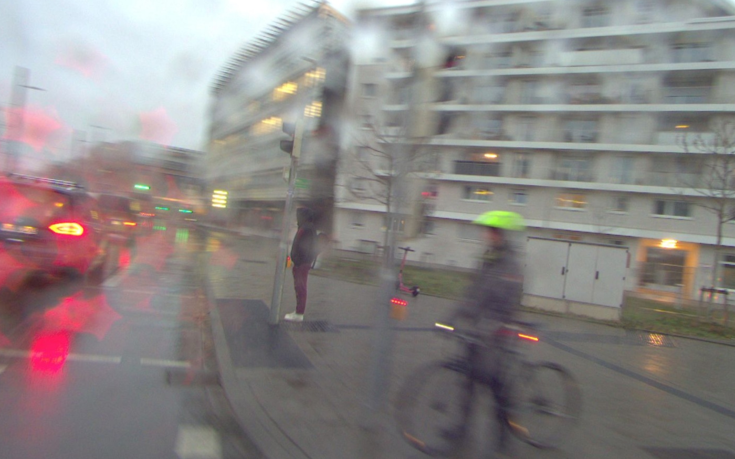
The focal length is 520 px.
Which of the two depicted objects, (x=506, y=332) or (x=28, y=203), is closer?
(x=506, y=332)

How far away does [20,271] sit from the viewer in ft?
27.5

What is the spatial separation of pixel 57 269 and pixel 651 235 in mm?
36021

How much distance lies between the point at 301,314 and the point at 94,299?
3.37 meters

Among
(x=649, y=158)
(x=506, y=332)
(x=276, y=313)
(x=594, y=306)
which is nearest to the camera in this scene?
(x=506, y=332)

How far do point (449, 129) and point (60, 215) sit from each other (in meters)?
7.30

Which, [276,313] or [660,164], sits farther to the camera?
[660,164]

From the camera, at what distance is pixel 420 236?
4252 millimetres

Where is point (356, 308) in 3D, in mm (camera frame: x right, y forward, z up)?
(-212, 10620, -1557)

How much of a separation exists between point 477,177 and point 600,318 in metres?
28.9

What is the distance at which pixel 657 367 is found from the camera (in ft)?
25.4

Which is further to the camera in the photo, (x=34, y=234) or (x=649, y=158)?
(x=649, y=158)

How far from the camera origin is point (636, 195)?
3556 cm

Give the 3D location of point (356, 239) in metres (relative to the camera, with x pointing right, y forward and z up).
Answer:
(-0.91, 47.23, -0.90)

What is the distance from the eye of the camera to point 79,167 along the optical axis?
8786 millimetres

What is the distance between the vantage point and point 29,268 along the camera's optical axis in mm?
8442

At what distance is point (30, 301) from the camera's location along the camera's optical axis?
329 inches

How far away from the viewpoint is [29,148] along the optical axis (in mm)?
8441

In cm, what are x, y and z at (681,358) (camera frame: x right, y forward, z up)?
(564, 890, -222)

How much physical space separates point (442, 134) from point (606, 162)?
36.9 metres

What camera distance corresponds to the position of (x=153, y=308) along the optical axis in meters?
8.63

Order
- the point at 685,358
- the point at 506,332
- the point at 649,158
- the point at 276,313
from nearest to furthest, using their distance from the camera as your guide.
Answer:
the point at 506,332 → the point at 276,313 → the point at 685,358 → the point at 649,158

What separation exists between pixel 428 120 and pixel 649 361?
6.57 m
